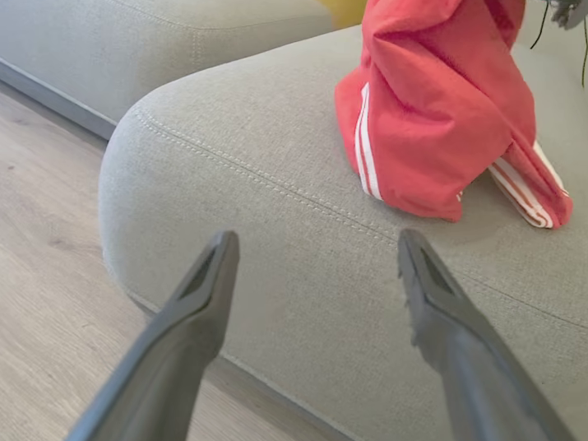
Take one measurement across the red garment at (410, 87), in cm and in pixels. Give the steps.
True span ≈ 15.2 cm
Edge pixels: (335, 100), (517, 70)
Span in pixels = sqrt((517 - 335)^2 + (100 - 70)^2) = 184 px
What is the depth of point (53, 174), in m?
0.757
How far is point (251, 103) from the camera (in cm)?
40.0
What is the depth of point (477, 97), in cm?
27.0
